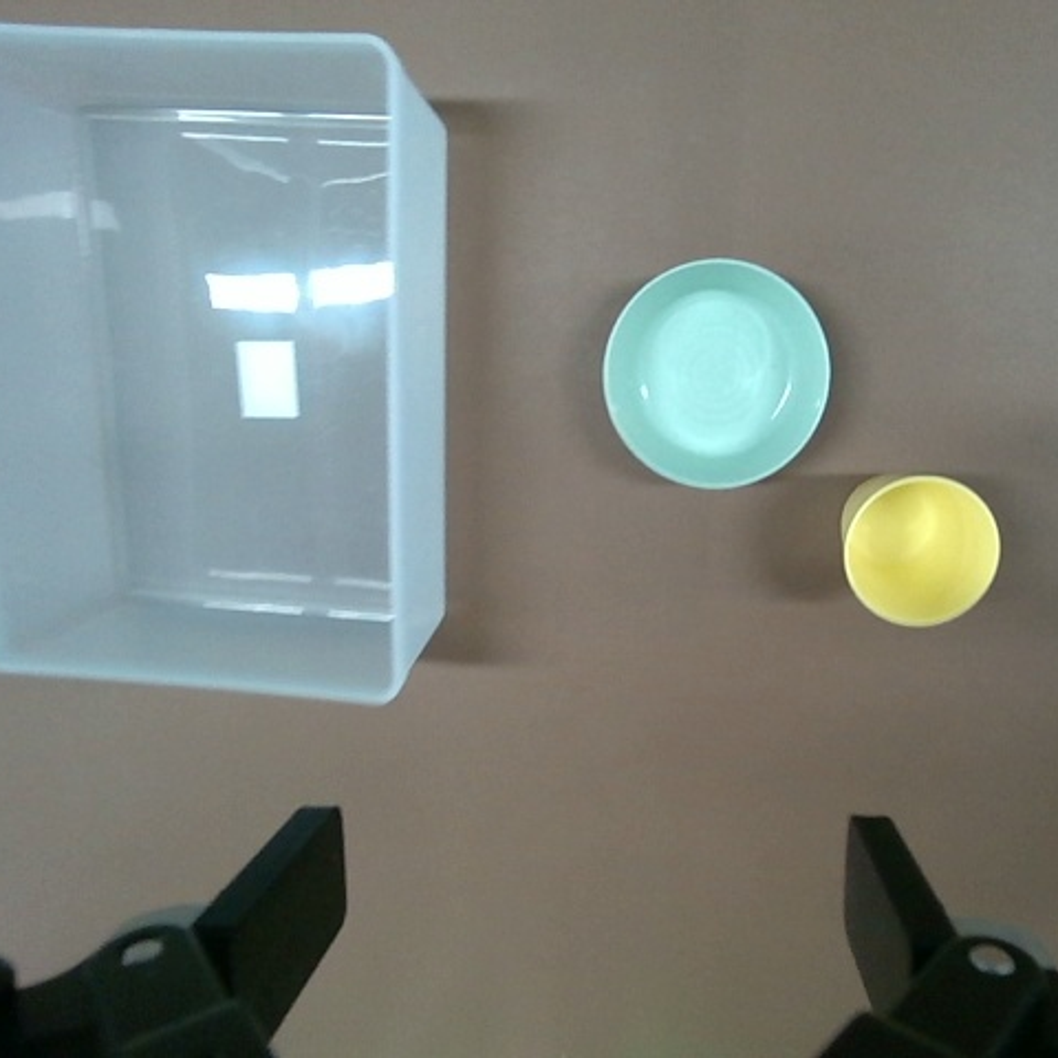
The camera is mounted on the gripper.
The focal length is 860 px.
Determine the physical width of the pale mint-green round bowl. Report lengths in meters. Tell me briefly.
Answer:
I'd put it at 0.121 metres.
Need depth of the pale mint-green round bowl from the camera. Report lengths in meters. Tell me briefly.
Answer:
It's 0.494 metres away.
